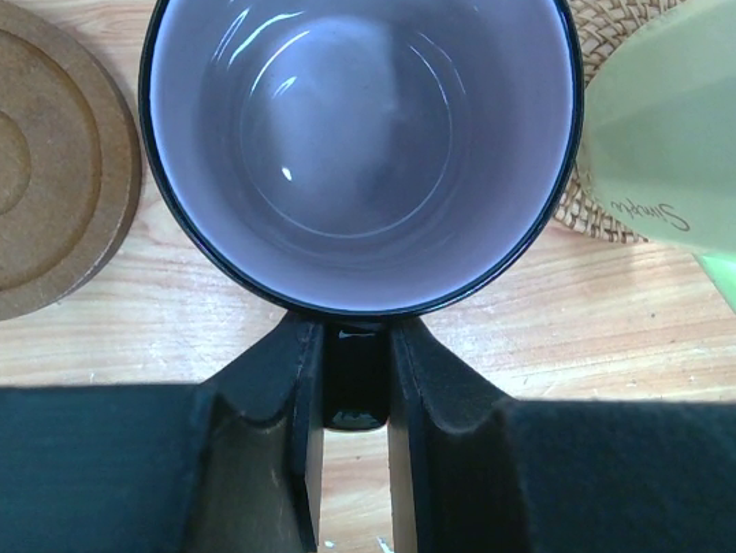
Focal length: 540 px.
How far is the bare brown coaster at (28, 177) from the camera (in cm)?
18.2
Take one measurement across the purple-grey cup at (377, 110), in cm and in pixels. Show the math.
Physical size ≈ 8.4 cm
Endpoints: (142, 110), (575, 110)
Size in the image = 575 − 142 = 433 px
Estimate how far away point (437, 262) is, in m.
0.120
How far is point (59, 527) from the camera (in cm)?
2.9
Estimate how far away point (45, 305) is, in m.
0.186
